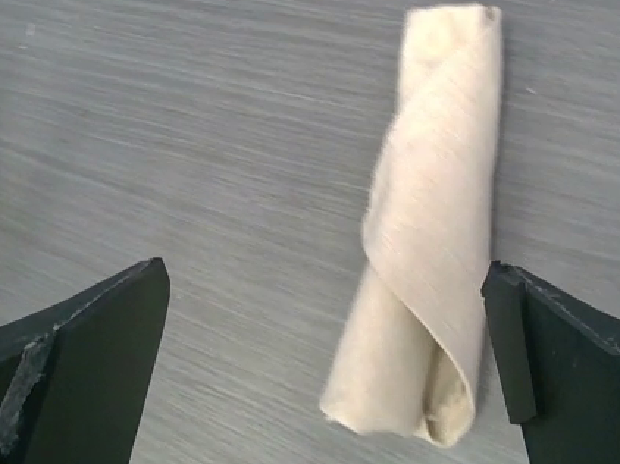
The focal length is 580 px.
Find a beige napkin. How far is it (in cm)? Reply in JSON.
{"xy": [409, 359], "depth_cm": 29.7}
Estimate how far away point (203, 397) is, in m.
0.370
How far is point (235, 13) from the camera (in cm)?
44.3
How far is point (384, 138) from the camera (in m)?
0.375
